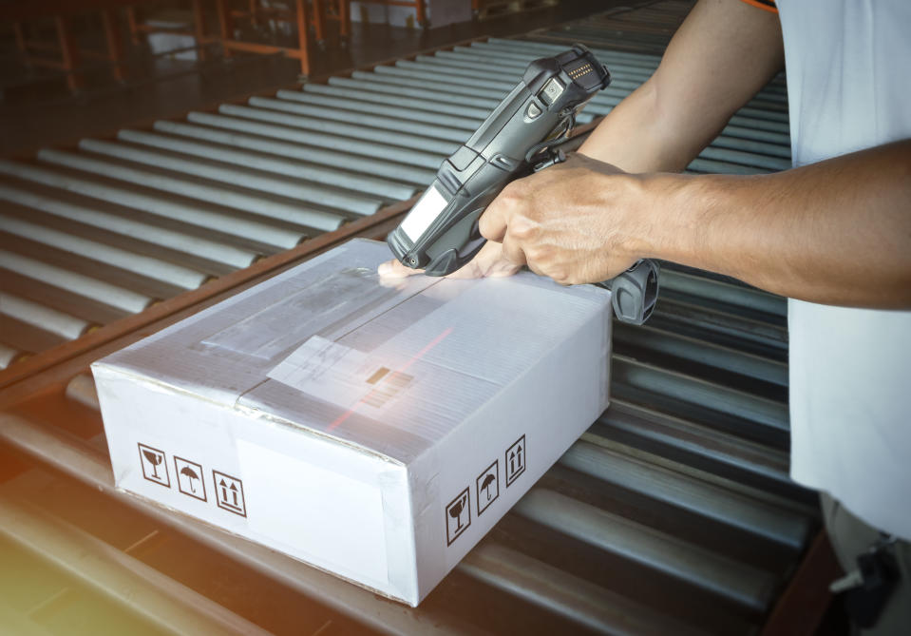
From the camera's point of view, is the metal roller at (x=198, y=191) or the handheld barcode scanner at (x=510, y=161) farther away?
metal roller

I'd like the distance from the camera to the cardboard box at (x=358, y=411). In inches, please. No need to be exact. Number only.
30

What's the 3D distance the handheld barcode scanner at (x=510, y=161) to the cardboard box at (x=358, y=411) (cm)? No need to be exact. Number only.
20

